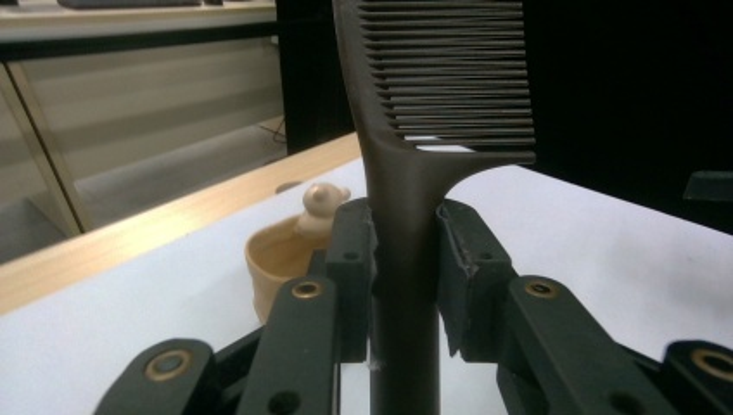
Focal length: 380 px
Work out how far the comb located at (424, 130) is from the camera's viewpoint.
9.8 cm
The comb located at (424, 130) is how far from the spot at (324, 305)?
5.3 cm
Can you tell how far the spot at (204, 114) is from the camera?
150.7 cm
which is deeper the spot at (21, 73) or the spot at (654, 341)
the spot at (21, 73)
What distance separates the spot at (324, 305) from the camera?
6.7 cm
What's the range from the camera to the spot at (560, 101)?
78.2 cm
